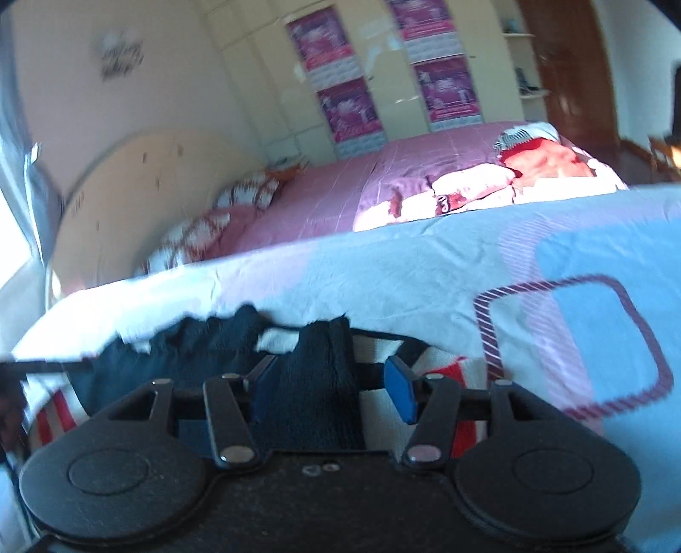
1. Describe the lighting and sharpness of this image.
Bright sunlight overexposes parts of the scene while other areas are dim, and the image is rather soft and blurry.
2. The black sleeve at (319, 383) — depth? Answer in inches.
7.1 inches.
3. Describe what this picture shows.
A black gripper is held over a blue patterned bedspread with a dark knitted garment and red and white fabric on it, while another bed with pinkish-purple covers stands behind, near a wall with purple posters.
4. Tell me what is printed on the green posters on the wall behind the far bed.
The posters on that wall are mostly purple and pink, not green, and their print is too blurry to read.
